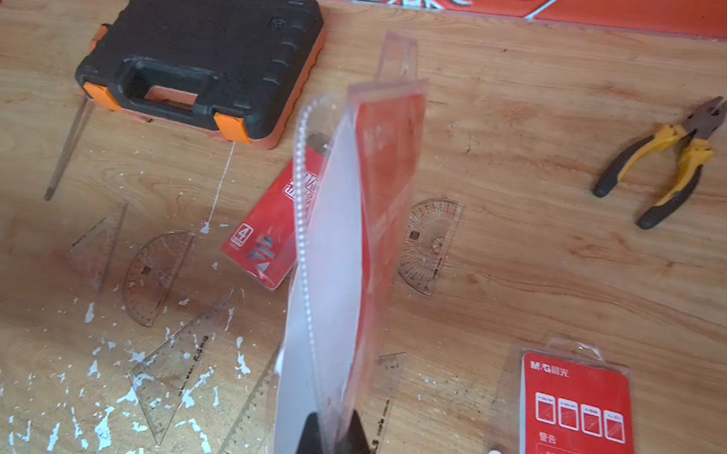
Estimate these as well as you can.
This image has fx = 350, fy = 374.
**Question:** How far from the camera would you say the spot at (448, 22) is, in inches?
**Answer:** Its depth is about 18.8 inches.

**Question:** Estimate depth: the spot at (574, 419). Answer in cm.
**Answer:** Somewhere near 27.7 centimetres.

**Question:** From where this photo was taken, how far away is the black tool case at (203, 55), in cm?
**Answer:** Approximately 39.1 centimetres.

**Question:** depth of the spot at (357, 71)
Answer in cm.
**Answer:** The depth is 44.9 centimetres.

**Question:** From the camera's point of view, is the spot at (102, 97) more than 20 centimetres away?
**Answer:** Yep

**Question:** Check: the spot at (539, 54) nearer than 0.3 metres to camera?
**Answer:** Nope

